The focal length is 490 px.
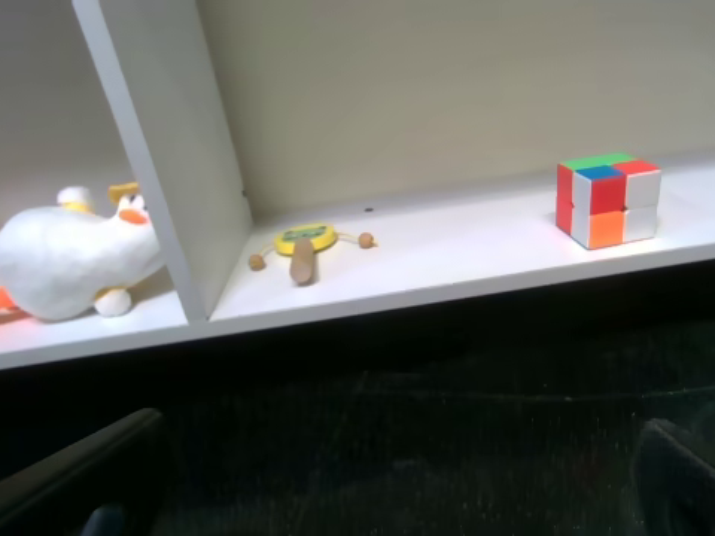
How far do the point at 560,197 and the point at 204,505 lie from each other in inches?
12.51

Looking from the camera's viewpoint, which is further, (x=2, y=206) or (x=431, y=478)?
(x=2, y=206)

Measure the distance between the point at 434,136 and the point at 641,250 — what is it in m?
0.220

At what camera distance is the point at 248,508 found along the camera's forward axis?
295mm

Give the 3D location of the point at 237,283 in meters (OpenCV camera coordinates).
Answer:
(-0.087, 0.012, 0.368)

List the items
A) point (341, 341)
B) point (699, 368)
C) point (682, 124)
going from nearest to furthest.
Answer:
point (699, 368) < point (341, 341) < point (682, 124)

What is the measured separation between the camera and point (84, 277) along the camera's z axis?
0.338 meters

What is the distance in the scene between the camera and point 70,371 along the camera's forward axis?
46.6 cm

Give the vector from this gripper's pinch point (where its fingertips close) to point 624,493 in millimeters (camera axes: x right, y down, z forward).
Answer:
(136, 91, 152)

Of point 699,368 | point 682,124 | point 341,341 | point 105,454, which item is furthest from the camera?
point 682,124

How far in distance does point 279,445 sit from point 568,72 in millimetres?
408

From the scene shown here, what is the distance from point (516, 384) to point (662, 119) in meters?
0.327

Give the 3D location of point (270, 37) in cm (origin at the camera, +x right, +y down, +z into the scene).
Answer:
(-7.3, -19.4, 42.0)

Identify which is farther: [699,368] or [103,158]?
[103,158]

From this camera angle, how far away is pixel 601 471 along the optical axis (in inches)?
10.42

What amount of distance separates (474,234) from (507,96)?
6.21 inches

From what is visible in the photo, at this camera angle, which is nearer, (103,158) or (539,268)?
(539,268)

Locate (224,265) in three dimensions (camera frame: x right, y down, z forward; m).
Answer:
(-0.099, -0.002, 0.376)

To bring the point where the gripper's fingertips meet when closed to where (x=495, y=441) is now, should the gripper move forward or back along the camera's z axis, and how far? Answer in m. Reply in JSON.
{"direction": "forward", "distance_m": 0.201}

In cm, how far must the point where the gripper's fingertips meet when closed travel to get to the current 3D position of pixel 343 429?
24.9

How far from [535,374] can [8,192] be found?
46.4 cm

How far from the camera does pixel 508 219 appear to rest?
1.300ft

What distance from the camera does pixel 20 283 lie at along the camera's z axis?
0.337 meters

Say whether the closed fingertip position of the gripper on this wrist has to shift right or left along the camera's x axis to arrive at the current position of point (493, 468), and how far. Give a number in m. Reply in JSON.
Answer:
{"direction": "right", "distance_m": 0.072}

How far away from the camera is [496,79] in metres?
0.442

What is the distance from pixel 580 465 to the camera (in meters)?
0.272

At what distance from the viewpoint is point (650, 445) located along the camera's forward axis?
86 mm
